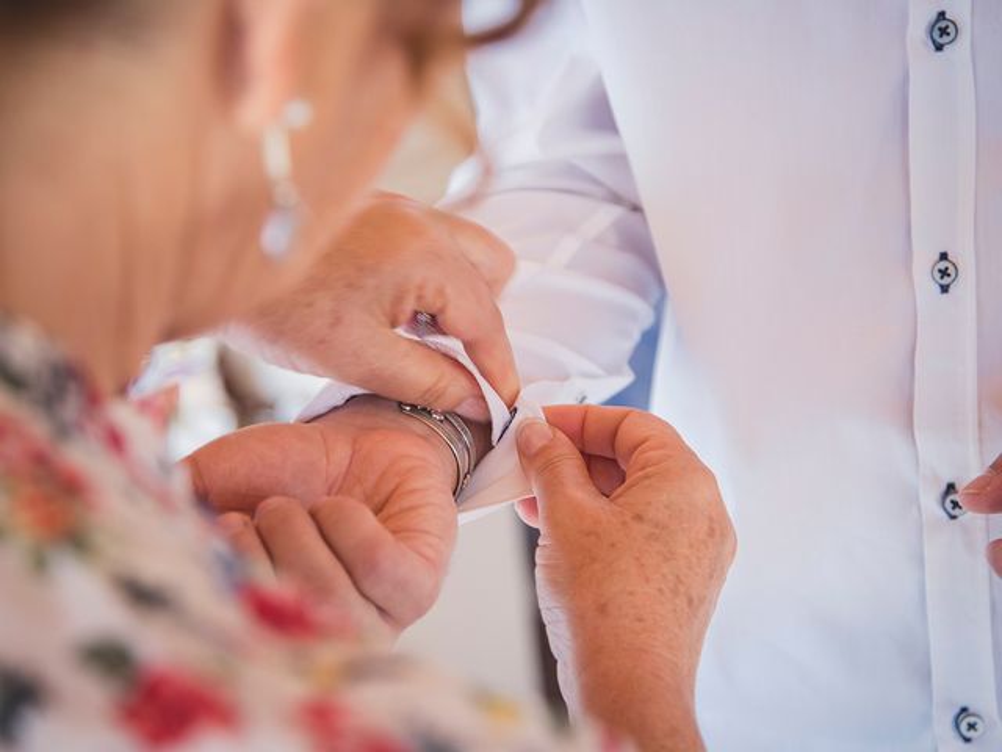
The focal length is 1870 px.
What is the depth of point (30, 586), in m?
0.41
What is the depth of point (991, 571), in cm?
70.3
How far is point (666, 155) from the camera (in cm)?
74.5
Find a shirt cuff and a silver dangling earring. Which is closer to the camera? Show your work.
Shirt cuff: at (503, 426), depth ≈ 68.4 cm
Silver dangling earring: at (282, 180), depth ≈ 49.0 cm
Depths: 49.0 < 68.4
Closer to the camera: silver dangling earring
